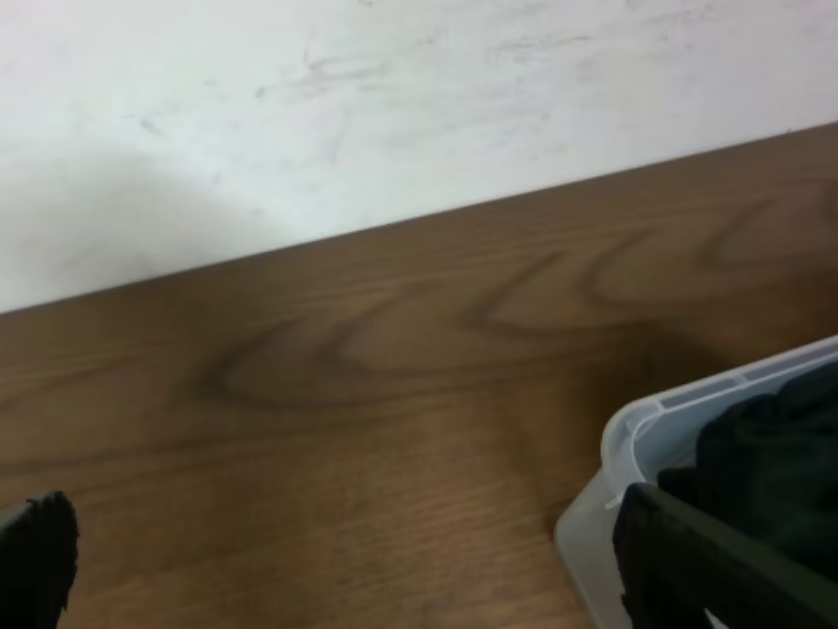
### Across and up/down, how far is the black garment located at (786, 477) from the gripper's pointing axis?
The alignment correction needed for the black garment located at (786, 477) in the gripper's frame is 0.195 m right and 0.097 m down.

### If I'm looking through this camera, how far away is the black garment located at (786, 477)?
The black garment located at (786, 477) sits about 0.243 m away.

